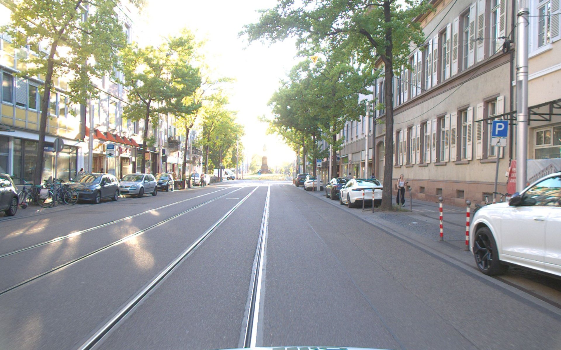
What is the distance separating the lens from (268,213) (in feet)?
59.9

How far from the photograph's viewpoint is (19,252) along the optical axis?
8.80 m

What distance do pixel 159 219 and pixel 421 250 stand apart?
28.4 ft

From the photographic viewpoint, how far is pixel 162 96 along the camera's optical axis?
3464 centimetres

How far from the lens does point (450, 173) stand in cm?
2433

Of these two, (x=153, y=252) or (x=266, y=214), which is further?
(x=266, y=214)

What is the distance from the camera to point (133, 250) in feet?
30.0

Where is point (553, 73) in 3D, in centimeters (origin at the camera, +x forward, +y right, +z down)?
(1552, 884, -311)

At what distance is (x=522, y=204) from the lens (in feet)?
23.6

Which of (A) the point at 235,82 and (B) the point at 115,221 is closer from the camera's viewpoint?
(B) the point at 115,221

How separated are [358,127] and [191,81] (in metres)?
20.8

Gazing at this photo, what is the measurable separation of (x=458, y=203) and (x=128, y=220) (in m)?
15.6

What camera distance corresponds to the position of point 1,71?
23.9 meters

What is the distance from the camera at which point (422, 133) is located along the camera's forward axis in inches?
1148

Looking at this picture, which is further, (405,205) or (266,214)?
(405,205)

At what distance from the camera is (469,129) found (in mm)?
21912

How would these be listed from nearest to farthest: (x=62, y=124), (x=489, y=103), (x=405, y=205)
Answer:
(x=489, y=103)
(x=405, y=205)
(x=62, y=124)

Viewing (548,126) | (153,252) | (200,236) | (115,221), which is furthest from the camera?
(548,126)

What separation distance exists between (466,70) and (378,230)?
11.9 meters

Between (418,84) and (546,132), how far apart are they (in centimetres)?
1344

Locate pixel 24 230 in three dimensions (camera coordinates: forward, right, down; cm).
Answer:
(1217, -671, 144)

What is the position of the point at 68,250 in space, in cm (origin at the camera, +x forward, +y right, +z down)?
(899, -413, 144)

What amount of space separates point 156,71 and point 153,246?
28658 millimetres
